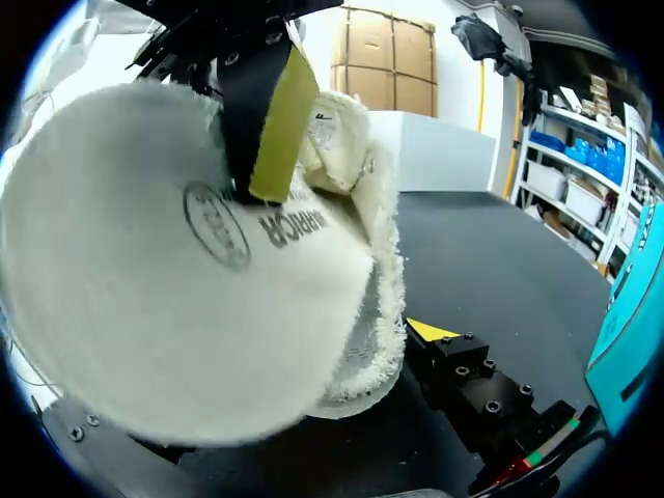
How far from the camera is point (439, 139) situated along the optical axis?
1.085 feet

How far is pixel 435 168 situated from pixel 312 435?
16.62 inches

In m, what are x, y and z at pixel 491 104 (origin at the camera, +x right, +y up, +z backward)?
(1.444, 1.304, -1.294)

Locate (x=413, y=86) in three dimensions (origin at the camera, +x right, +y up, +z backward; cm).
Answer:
(56.9, 114.0, -118.3)

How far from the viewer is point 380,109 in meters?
1.232

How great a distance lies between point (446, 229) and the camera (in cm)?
25.2

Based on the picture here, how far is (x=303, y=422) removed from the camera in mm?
81

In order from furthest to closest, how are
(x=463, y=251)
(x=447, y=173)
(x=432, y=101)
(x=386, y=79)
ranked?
(x=432, y=101) → (x=386, y=79) → (x=447, y=173) → (x=463, y=251)

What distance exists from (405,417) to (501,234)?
28.2 centimetres

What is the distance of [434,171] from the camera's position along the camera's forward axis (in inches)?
14.39

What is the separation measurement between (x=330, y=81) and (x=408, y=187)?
4.234 ft

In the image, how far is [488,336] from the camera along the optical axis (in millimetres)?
118

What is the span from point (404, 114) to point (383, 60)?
130.2cm

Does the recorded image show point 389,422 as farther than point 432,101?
No

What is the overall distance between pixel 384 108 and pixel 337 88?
33.8 centimetres

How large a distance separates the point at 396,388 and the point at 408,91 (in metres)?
1.675

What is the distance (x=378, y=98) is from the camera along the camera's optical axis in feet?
3.906

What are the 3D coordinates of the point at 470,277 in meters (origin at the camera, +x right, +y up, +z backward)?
(0.127, -0.029, -0.174)

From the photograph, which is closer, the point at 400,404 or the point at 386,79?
the point at 400,404

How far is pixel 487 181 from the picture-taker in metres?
0.420

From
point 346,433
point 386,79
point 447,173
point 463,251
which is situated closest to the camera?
point 346,433

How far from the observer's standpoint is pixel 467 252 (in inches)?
8.22

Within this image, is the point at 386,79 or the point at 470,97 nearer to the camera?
the point at 386,79
